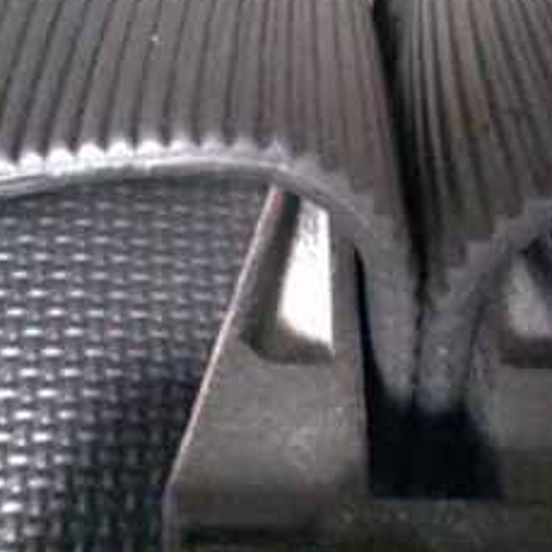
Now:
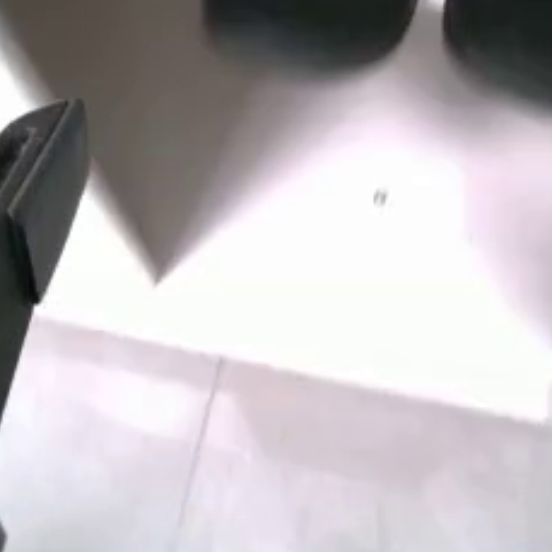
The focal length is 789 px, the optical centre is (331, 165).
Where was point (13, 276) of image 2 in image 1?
on the gripper
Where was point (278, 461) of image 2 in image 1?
out of view
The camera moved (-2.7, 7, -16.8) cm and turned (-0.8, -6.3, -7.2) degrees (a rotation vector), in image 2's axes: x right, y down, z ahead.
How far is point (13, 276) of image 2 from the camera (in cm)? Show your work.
Same point in image 1: it moves with the camera, so can't triangulate
Depth ≈ 9.9 cm
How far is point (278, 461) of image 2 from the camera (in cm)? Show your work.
Same point in image 1: out of view, so can't triangulate
Depth ≈ 50.1 cm
